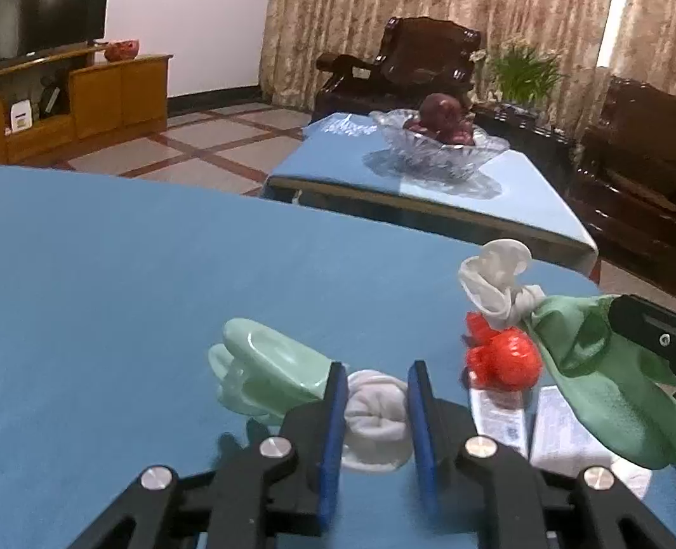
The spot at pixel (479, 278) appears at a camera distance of 18 cm.
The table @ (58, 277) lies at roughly 35 cm from the camera.
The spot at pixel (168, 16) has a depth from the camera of 247 cm.
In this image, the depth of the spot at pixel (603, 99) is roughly 194 cm.
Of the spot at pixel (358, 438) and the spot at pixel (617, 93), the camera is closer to the spot at pixel (358, 438).
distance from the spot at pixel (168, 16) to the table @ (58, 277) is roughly 319 cm
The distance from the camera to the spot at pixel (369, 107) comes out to 219 cm.
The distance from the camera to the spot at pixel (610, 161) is 187 cm.
